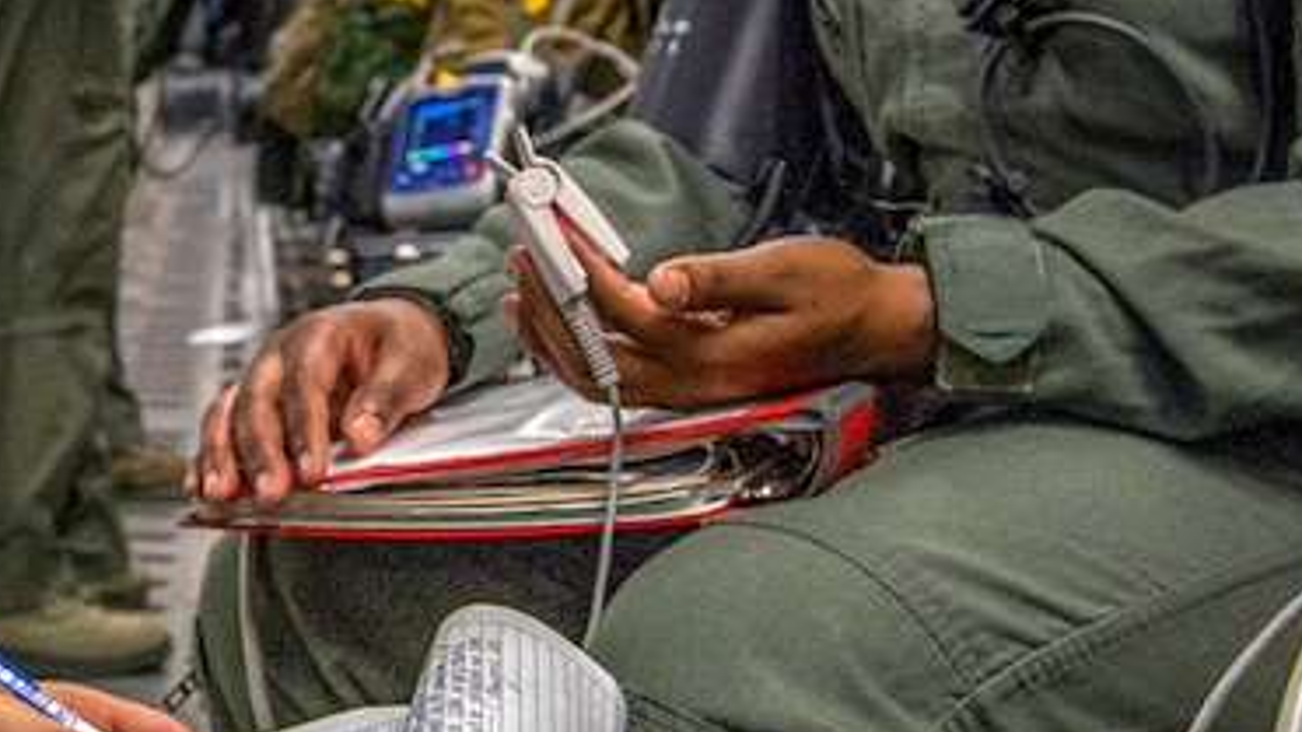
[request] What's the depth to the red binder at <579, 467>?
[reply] 1007 mm.
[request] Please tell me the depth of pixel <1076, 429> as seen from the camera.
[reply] 956 mm.
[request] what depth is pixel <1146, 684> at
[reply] 874 mm.
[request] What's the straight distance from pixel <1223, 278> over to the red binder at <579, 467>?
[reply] 275 mm.
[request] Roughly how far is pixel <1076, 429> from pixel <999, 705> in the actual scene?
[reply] 148 mm.
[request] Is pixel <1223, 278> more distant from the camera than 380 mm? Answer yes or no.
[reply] Yes.
